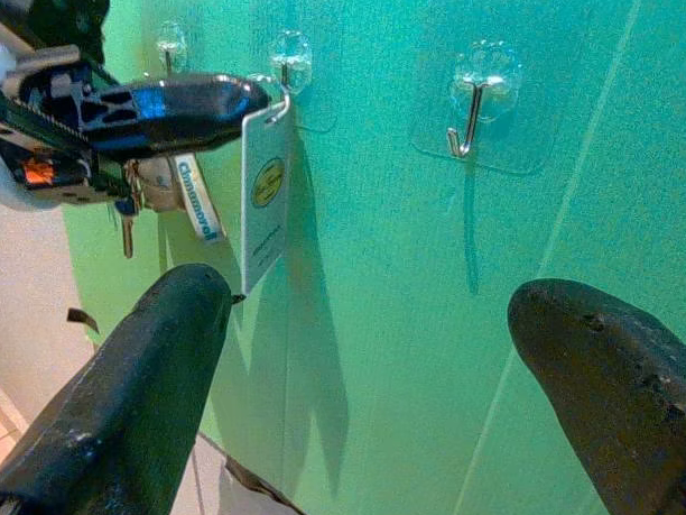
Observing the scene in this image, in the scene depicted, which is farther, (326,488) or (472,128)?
(326,488)

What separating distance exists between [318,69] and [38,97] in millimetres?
117

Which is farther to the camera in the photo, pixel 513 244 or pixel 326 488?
pixel 326 488

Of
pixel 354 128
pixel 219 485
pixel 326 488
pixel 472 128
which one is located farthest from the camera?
pixel 219 485

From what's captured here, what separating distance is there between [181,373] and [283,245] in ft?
0.559

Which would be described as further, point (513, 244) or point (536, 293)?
point (513, 244)

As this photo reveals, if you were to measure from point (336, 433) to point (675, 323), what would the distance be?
0.188 metres

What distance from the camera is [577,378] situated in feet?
0.261

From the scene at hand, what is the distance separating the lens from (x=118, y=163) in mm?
205

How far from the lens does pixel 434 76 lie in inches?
6.49

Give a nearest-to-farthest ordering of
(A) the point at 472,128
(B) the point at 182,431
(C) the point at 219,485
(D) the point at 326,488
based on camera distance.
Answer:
(B) the point at 182,431 < (A) the point at 472,128 < (D) the point at 326,488 < (C) the point at 219,485

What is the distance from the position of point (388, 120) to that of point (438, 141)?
2.3cm

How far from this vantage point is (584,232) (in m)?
0.152

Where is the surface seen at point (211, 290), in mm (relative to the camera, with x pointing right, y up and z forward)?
(-27, -7, 92)

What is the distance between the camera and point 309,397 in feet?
0.909

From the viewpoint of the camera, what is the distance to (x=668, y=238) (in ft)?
0.455

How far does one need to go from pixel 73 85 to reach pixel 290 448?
9.79 inches

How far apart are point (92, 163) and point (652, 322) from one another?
197 mm

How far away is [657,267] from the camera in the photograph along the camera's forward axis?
0.469 ft

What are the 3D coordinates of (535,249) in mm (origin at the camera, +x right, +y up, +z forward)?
(69, 3, 164)

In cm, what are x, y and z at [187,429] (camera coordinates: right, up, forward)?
(-2.7, -3.0, 7.9)

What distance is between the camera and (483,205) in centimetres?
17.0

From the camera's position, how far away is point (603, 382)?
73 millimetres
